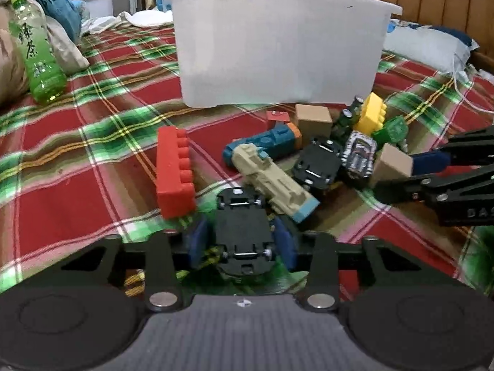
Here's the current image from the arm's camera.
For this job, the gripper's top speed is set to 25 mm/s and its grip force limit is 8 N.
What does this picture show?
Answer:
A black robotic gripper is held over small toys and blocks lying on a plaid cloth.
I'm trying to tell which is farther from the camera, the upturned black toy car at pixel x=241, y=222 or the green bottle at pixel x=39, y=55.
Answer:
The green bottle
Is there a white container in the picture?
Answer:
Yes, there is a white container behind the toys.
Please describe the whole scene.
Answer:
Toy cars, blocks and other small colourful objects lie on a red, green and white plaid cloth, with a white container behind them. A black gripper reaches in from the bottom, and another black gripper-like device is at the right. A green bottle lies at the upper left, and a cable and some fabric items are at the upper right.
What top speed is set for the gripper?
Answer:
25 mm/s
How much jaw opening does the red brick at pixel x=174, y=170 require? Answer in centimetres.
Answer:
2.3 cm
